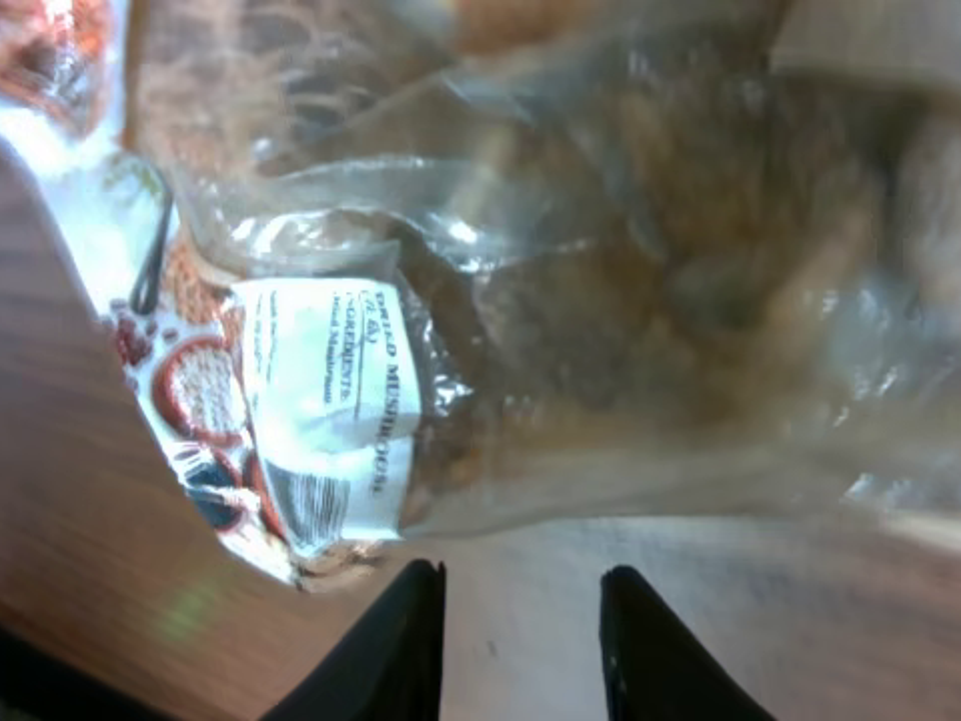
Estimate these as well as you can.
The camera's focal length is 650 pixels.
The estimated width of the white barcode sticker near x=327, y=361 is 2.7 cm.
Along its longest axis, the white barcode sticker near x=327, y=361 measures 4.5 cm.
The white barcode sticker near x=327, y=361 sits 10.2 cm from the camera.
